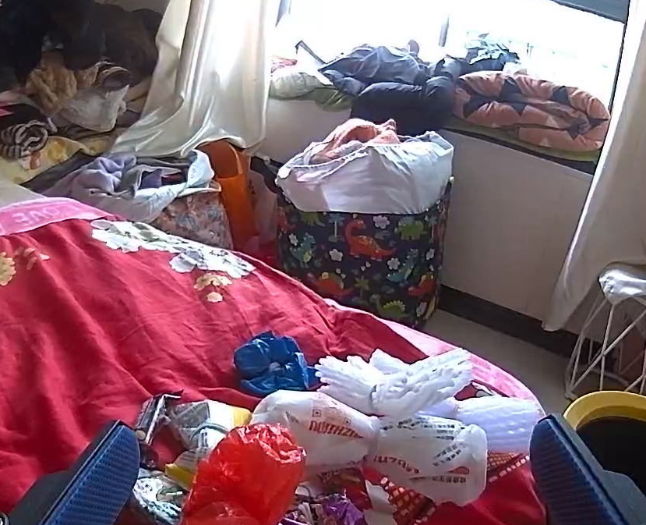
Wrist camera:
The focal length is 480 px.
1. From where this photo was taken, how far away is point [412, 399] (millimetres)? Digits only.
282
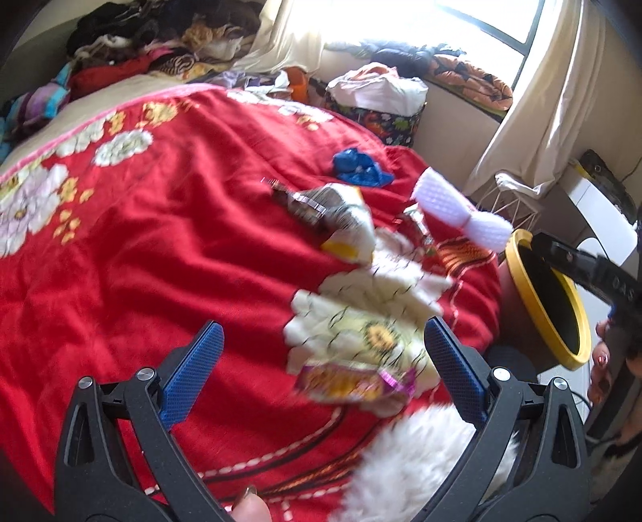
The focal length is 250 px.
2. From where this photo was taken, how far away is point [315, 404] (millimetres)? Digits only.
126
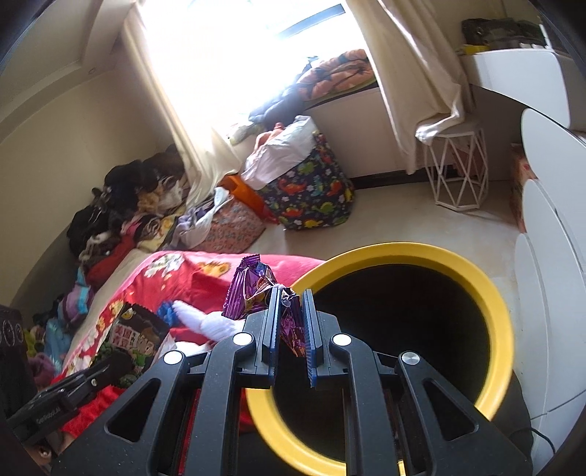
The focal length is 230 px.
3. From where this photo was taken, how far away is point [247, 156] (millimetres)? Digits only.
1715
